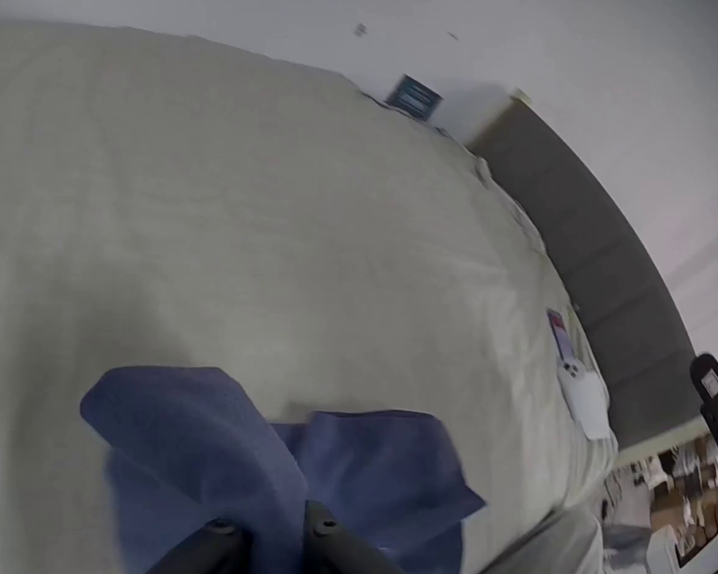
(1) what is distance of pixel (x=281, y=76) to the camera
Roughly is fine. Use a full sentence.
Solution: The distance from the camera to pixel (x=281, y=76) is 73 centimeters.
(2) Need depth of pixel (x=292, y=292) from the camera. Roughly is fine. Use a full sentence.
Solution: The depth of pixel (x=292, y=292) is 35 centimeters.
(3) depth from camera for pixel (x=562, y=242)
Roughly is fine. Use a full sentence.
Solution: The estimated depth of pixel (x=562, y=242) from the camera is 92 centimeters.
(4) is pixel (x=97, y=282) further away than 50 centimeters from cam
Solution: no
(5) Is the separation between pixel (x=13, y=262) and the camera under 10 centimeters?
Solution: no
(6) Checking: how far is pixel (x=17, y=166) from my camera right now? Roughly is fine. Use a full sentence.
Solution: The estimated depth of pixel (x=17, y=166) from the camera is 23 centimeters.
